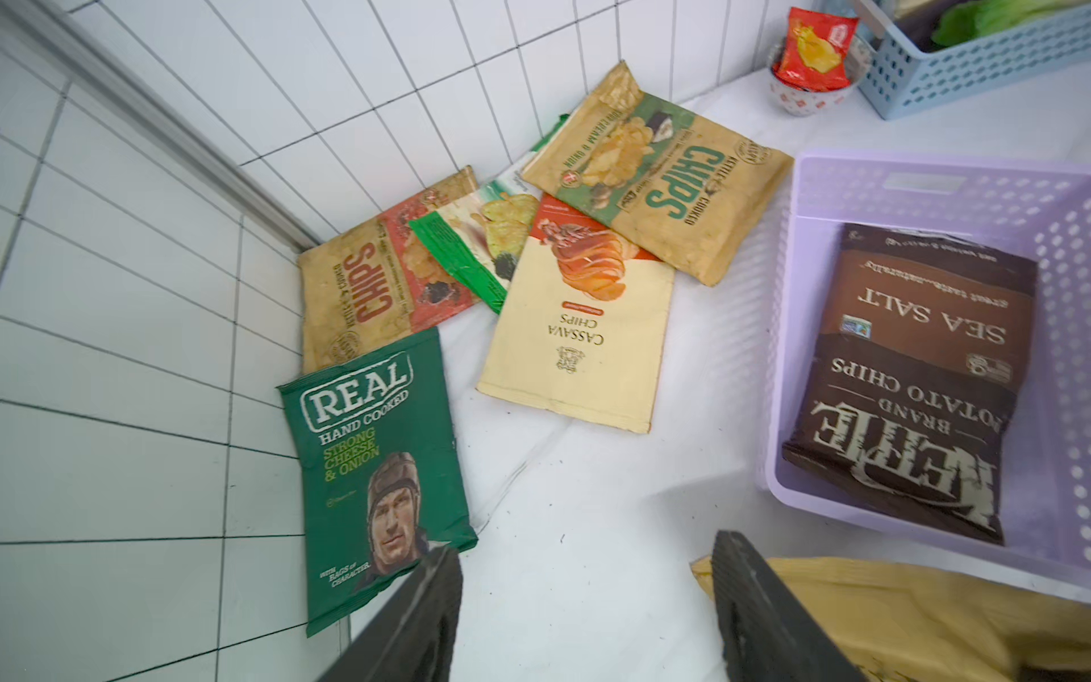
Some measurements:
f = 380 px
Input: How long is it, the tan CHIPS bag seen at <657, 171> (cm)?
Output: 27.8
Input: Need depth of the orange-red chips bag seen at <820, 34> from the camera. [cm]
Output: 46.9
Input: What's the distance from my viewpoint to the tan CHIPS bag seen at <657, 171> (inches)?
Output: 18.9
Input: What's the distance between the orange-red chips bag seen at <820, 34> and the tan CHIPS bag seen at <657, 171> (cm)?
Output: 25.0
